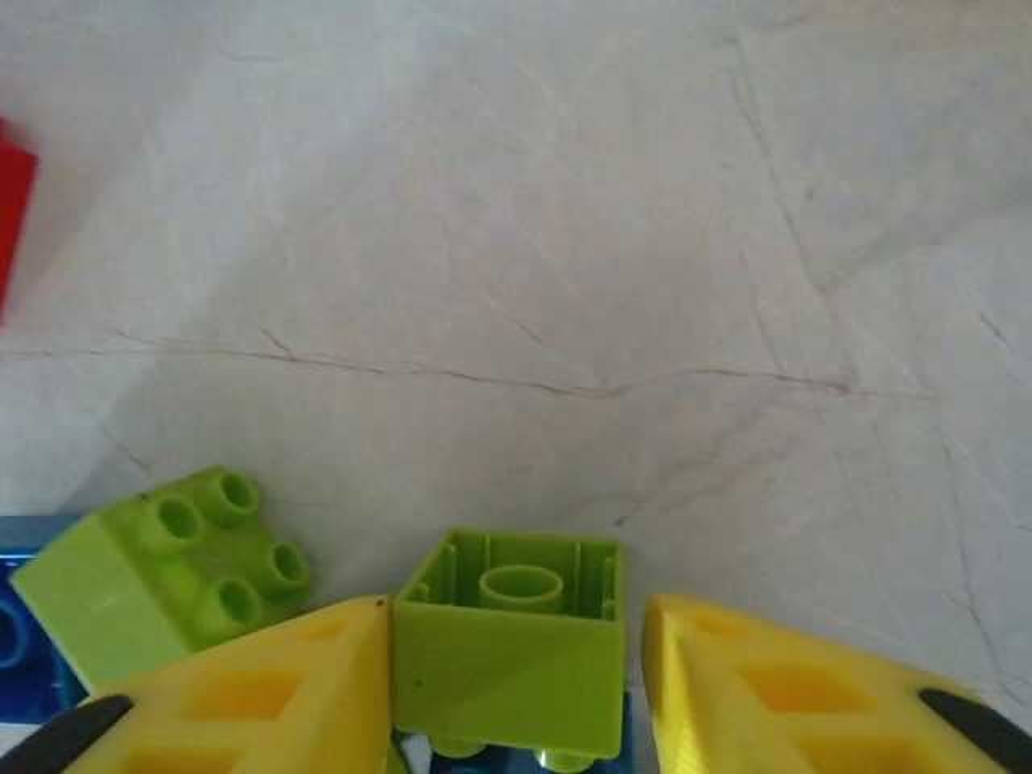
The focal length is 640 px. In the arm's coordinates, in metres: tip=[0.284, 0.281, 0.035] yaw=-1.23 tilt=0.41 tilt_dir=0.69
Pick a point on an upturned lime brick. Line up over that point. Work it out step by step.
Upturned lime brick: at (510, 647)
Where the gripper would land: (518, 628)
Gap right in the image ≈ 0.000 m
Gap up in the image ≈ 0.002 m
Image right, in the arm's axes = (cos(yaw), sin(yaw)) = (cos(-1.23), sin(-1.23)) = (0.334, -0.942)
Image up, in the arm's axes = (-sin(yaw), cos(yaw)) = (0.942, 0.334)
Move = gap right · image right + gap up · image up = 0.000 · (0.334, -0.942) + 0.002 · (0.942, 0.334) = (0.002, 0.001) m
New position = tip + move = (0.284, 0.281) + (0.002, 0.001) = (0.286, 0.282) m
Length of the move = √(0.002² + 0.001²) = 0.002 m
Lined up before the move (within 0.02 m)? 0.002 < 0.02, so yes
